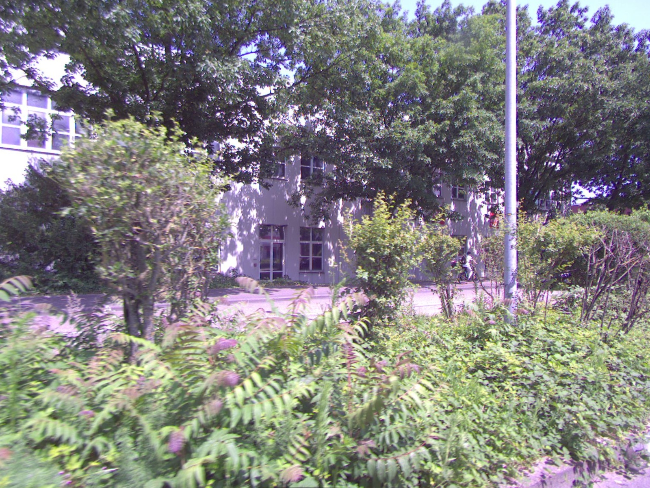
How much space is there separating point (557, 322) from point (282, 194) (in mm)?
22771

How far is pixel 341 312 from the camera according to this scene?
13.7 ft

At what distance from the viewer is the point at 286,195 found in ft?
87.6

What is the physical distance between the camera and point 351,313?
4.32 metres

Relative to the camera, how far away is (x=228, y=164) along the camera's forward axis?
15281mm

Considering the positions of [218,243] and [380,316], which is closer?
[218,243]

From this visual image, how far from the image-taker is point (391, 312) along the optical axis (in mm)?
4384

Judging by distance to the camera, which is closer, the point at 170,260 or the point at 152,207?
the point at 152,207

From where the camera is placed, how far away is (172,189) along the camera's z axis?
105 inches

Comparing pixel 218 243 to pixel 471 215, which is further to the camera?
pixel 471 215

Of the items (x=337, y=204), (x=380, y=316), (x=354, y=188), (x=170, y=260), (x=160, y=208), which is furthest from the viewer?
(x=337, y=204)

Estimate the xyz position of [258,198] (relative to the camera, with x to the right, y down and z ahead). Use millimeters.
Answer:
(-4259, -2816, 25635)

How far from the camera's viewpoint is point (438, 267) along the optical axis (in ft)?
21.8

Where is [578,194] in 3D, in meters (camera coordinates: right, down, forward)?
(22.61, -4.19, 36.90)

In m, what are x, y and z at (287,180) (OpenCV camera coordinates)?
(-2.56, -4.09, 26.79)

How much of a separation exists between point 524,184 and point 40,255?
2656cm

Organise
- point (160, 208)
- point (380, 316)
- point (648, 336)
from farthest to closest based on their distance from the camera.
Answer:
1. point (648, 336)
2. point (380, 316)
3. point (160, 208)

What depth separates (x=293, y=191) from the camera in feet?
78.8

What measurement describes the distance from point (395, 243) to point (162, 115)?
2.42m

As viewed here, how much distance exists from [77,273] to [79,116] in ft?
44.4

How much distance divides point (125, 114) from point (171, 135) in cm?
48

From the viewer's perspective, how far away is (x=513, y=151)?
233 inches

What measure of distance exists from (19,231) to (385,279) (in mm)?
14739
